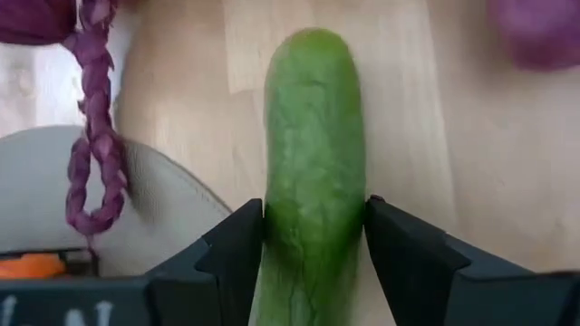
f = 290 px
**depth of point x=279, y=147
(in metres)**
0.102

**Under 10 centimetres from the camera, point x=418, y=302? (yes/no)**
Yes.

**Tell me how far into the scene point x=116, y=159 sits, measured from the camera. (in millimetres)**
153

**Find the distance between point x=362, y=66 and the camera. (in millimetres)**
120

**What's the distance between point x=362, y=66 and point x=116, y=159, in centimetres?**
13.0

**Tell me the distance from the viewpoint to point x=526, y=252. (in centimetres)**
9.6

